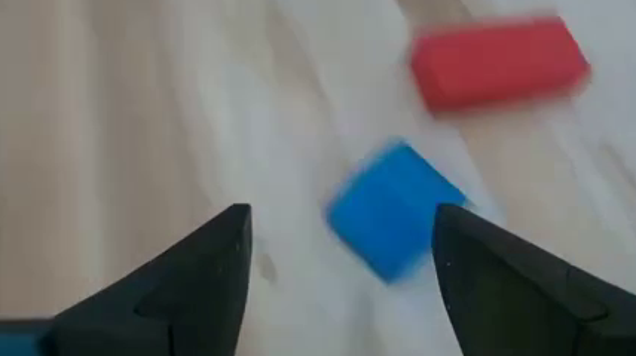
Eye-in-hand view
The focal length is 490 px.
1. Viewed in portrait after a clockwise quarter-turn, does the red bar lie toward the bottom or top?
Bottom
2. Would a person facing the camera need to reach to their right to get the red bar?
No
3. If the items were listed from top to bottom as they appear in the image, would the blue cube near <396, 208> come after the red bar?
Yes
